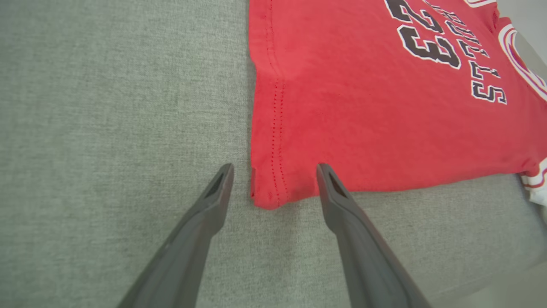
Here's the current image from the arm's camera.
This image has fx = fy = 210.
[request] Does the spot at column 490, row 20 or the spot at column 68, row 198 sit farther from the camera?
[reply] spot at column 490, row 20
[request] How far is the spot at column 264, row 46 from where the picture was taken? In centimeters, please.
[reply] 13.1
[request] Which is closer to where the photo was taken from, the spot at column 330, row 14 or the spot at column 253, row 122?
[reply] spot at column 253, row 122
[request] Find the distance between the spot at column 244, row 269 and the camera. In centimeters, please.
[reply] 9.9
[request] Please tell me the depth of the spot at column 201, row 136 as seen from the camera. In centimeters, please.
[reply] 10.7
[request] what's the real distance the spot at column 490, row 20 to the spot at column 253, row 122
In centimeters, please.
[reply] 42.7
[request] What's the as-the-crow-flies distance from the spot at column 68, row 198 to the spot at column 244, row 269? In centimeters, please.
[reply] 8.4
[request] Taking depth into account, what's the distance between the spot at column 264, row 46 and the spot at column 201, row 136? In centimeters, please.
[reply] 7.1
